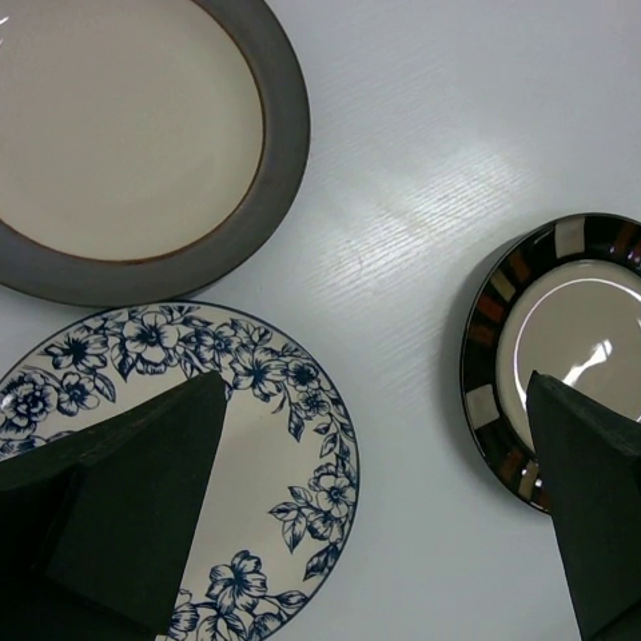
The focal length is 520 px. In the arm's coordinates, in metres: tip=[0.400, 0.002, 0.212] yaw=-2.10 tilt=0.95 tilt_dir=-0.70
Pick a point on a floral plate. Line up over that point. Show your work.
Floral plate: at (281, 500)
Spot straight below the gripper: (320, 367)
Gap right in the image ≈ -0.024 m
Gap up in the image ≈ -0.085 m
Image right, in the arm's axes = (cos(yaw), sin(yaw)) = (cos(-2.10), sin(-2.10)) = (-0.505, -0.863)
Image up, in the arm's axes = (-sin(yaw), cos(yaw)) = (0.863, -0.505)
Move = gap right × image right + gap up × image up = -0.024 × (-0.505, -0.863) + (-0.085) × (0.863, -0.505) = (-0.061, 0.064) m
Target = tip + move = (0.400, 0.002) + (-0.061, 0.064) = (0.339, 0.066) m
Length of the move = √((-0.061)² + 0.064²) = 0.088 m
Lined up already (within 0.02 m)? 0.088 ≥ 0.02, so no
